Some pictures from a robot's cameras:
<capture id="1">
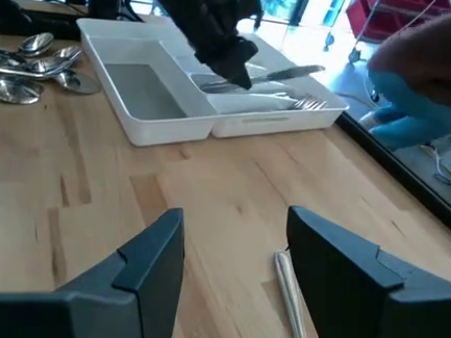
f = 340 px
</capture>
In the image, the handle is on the right.
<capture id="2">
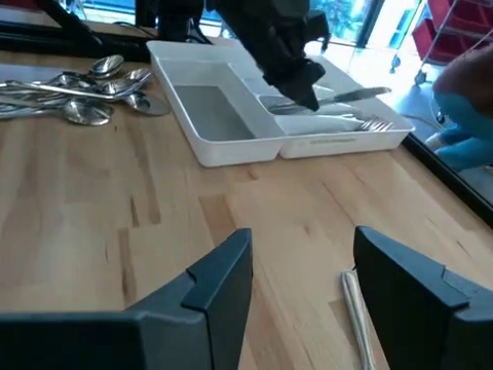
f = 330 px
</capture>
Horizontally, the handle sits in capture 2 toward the right.
